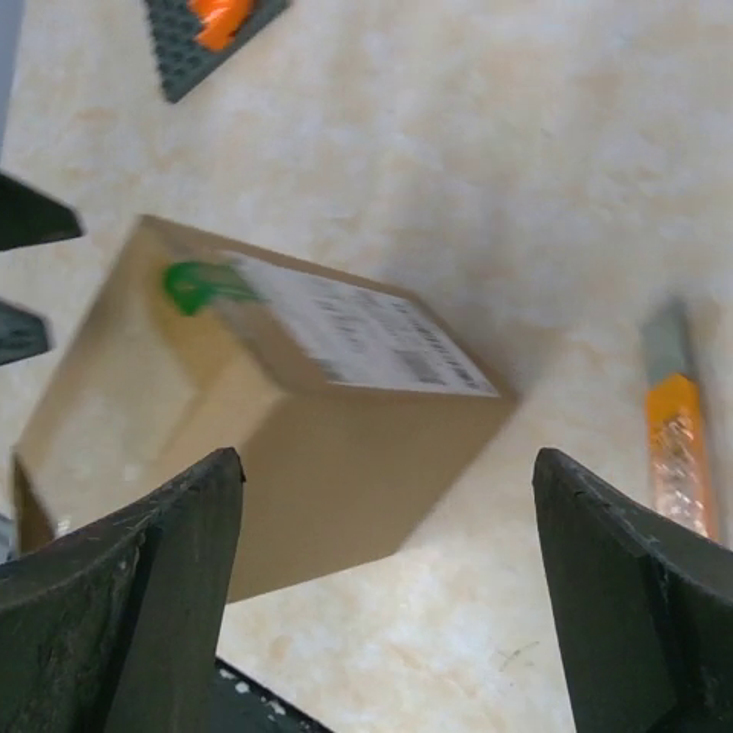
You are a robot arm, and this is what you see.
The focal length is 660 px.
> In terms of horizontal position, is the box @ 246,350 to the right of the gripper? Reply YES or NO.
NO
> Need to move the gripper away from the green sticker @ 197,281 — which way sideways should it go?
Right
